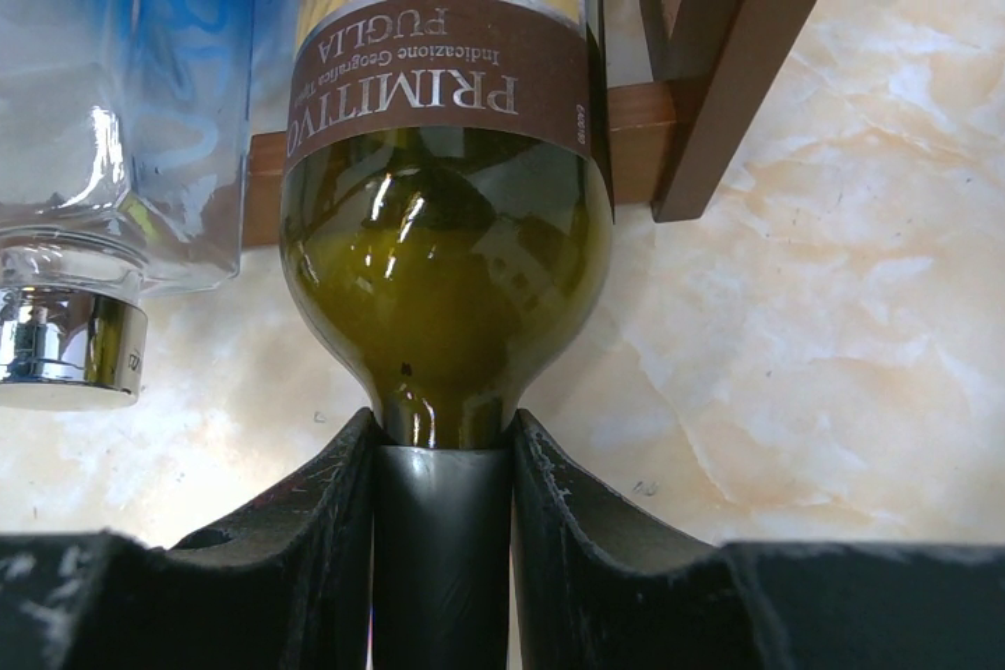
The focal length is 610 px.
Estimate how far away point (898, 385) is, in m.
0.17
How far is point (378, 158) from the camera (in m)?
0.10
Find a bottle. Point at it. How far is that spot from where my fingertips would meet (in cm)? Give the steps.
Where the fingertips would meet: pixel (449, 422), depth ≈ 14.9 cm
Bottle: pixel (445, 210), depth ≈ 10.3 cm
Forward = object depth − fingertip depth = 10.3 − 14.9 = -4.6 cm
Right of the fingertips ≈ 0.1 cm
Down from the fingertips ≈ -4.2 cm
Total distance = √(forward² + right² + down²) = √((-4.6)² + 0.1² + (-4.2)²) = 6.2 cm
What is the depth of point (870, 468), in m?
0.17
